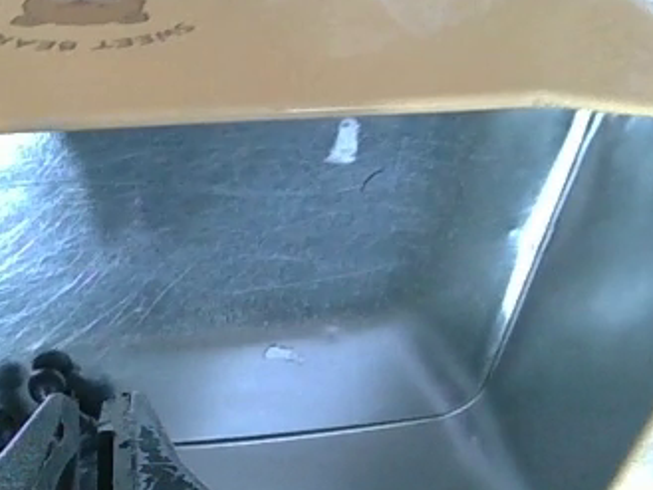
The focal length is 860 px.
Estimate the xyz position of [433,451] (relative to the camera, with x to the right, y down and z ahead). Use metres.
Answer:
(0.025, 0.050, 0.213)

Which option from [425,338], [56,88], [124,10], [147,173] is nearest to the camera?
[56,88]

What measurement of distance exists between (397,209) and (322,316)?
0.099 feet

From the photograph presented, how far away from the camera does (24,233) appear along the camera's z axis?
0.157 m

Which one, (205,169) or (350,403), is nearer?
(205,169)

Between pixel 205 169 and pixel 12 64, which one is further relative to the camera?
pixel 205 169

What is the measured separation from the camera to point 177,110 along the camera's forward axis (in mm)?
96

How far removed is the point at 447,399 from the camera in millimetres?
217

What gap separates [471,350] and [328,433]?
39 mm

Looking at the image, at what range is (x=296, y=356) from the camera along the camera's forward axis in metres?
0.195

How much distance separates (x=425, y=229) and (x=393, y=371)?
4.1 centimetres

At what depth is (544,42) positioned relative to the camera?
0.400 ft

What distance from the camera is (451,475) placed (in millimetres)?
208

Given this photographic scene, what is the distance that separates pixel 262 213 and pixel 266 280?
0.018 meters

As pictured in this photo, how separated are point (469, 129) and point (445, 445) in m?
0.084

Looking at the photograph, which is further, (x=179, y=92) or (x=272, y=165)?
(x=272, y=165)

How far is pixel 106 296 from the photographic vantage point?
17.2cm

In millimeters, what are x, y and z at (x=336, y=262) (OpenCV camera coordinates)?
(1, 4, 182)

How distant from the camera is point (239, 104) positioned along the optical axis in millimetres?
98

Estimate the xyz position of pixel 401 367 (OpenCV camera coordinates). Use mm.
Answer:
(16, 29, 206)

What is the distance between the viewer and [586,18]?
0.434 feet

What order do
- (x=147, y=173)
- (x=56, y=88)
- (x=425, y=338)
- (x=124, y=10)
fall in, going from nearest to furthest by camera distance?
(x=56, y=88)
(x=124, y=10)
(x=147, y=173)
(x=425, y=338)

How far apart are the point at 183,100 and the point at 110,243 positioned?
0.073 metres
